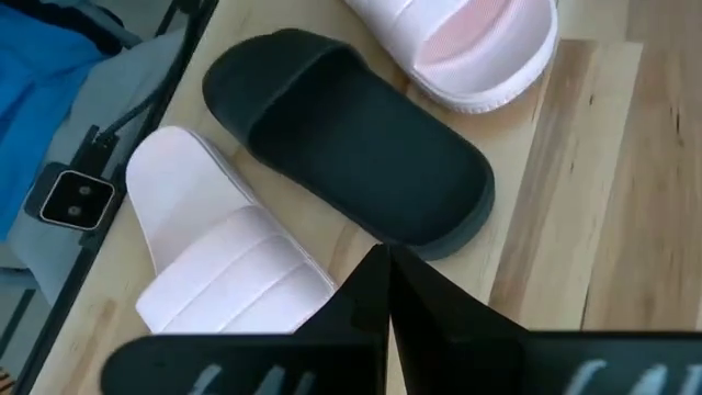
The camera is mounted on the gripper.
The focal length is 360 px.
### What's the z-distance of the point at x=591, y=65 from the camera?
Around 21.7 centimetres

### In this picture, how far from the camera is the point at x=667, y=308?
Around 16.9 centimetres

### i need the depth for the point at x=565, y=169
Around 20.4 centimetres

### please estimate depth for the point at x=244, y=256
Around 19.0 centimetres

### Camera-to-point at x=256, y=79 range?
Around 22.9 centimetres

